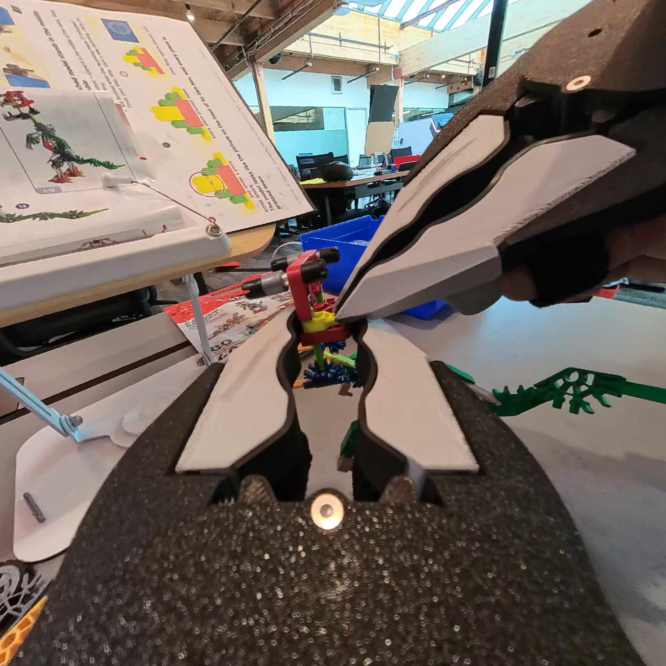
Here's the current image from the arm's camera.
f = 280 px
Q1. Tell me the distance from the viewpoint to the tilted white instruction stand at pixel (108, 144). (in mm) Digits only.
A1. 224

Q2. How far from the camera would you say the multicoloured plastic rod-and-connector model at pixel (313, 306) is? (in mm) Digits only.
A2. 126

Q3. The grey table at pixel (597, 479) — depth? (in mm) Digits only.
A3. 202

Q4. In the actual world, the multicoloured plastic rod-and-connector model at pixel (313, 306) is how far from the grey table at pixel (597, 479)? (in mm) Digits only.
A4. 244

